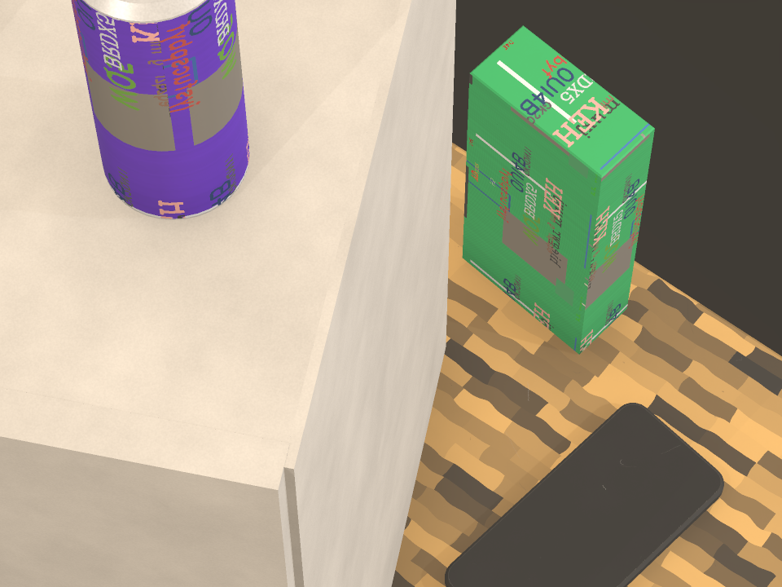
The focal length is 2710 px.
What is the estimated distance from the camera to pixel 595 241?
1361 millimetres

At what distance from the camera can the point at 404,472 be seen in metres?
1.358

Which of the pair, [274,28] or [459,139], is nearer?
[274,28]

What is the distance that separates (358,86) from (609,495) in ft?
1.577

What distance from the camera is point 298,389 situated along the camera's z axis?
93.7 centimetres

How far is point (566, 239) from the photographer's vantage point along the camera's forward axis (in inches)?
54.35

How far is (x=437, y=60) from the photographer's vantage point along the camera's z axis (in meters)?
1.150

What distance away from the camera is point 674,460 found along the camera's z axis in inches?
56.35

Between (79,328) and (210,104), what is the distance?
0.099 meters

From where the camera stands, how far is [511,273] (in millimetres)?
1462

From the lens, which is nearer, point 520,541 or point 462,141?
point 520,541

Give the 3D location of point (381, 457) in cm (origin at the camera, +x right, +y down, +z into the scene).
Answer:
(-0.4, 7.4, 122.5)

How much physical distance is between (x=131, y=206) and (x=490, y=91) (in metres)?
0.396

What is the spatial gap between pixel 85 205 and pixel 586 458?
1.708 feet

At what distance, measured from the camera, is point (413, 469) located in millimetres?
1408

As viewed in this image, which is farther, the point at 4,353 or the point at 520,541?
the point at 520,541

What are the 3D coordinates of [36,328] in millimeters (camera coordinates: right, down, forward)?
(-124, 12, 949)

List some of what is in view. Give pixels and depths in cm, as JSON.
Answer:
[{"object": "phone", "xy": [596, 511], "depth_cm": 141.7}]
